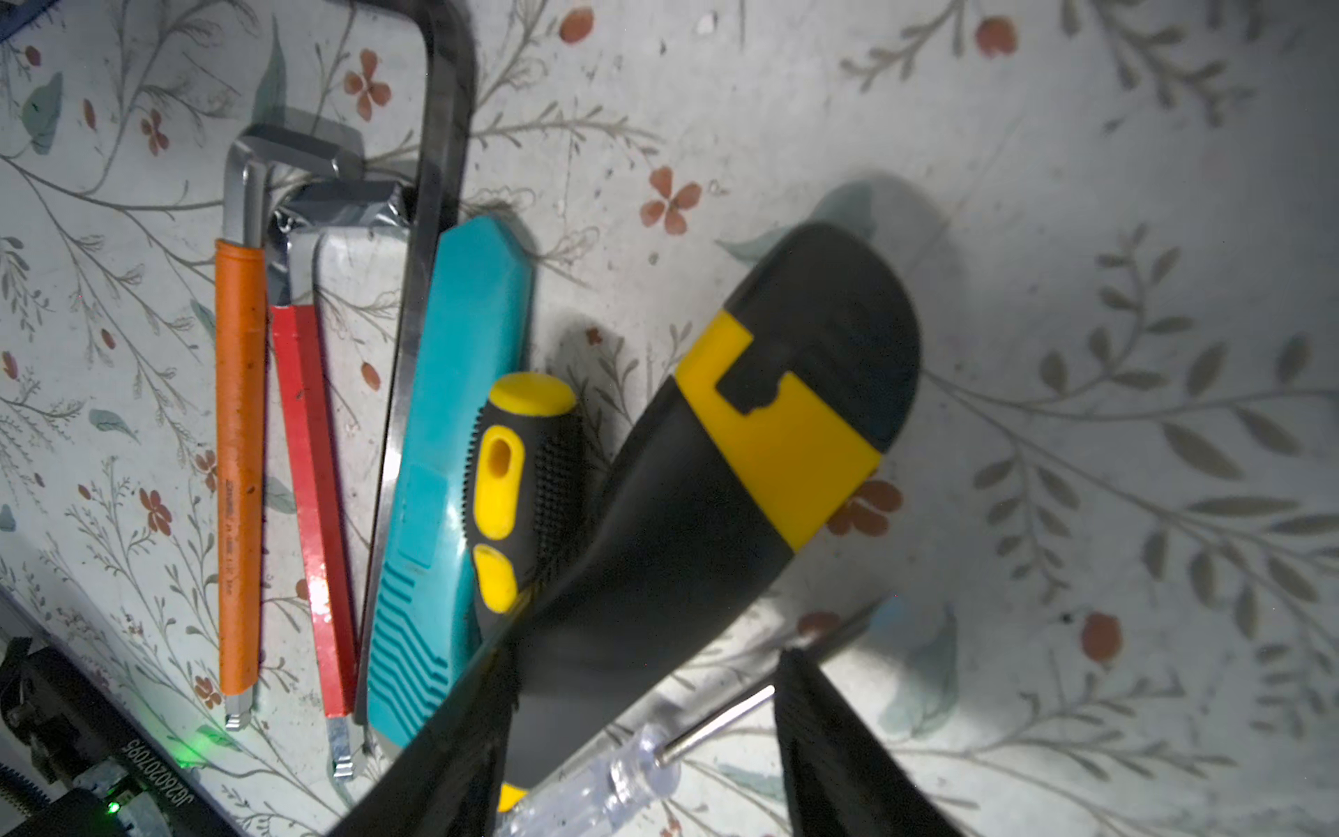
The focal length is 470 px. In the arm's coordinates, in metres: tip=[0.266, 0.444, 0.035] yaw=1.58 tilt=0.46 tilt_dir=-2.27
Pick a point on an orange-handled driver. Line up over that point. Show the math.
Orange-handled driver: pixel (267, 144)
Where the gripper would land: (640, 676)
Offset right in the image ≈ -0.104 m
Offset up in the image ≈ 0.108 m
Image right, in the arm's axes = (cos(yaw), sin(yaw)) = (cos(1.58), sin(1.58)) = (-0.009, 1.000)
Image up, in the arm's axes = (-sin(yaw), cos(yaw)) = (-1.000, -0.009)
Move = offset right * image right + offset up * image up = -0.104 * (-0.009, 1.000) + 0.108 * (-1.000, -0.009) = (-0.107, -0.105) m
New position = tip + move = (0.266, 0.444) + (-0.107, -0.105) = (0.159, 0.339) m
Length of the move = sqrt((-0.107)^2 + (-0.105)^2) = 0.150 m
Lined up to begin with (within 0.02 m)? 0.150 >= 0.02, so no
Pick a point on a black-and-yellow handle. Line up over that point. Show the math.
Black-and-yellow handle: pixel (523, 475)
Where the gripper would land: (640, 676)
Offset right in the image ≈ -0.027 m
Offset up in the image ≈ 0.036 m
Image right, in the arm's axes = (cos(yaw), sin(yaw)) = (cos(1.58), sin(1.58)) = (-0.009, 1.000)
Image up, in the arm's axes = (-sin(yaw), cos(yaw)) = (-1.000, -0.009)
Move = offset right * image right + offset up * image up = -0.027 * (-0.009, 1.000) + 0.036 * (-1.000, -0.009) = (-0.036, -0.027) m
New position = tip + move = (0.266, 0.444) + (-0.036, -0.027) = (0.230, 0.417) m
Length of the move = sqrt((-0.036)^2 + (-0.027)^2) = 0.045 m
Lined up to begin with (within 0.02 m)? 0.045 >= 0.02, so no
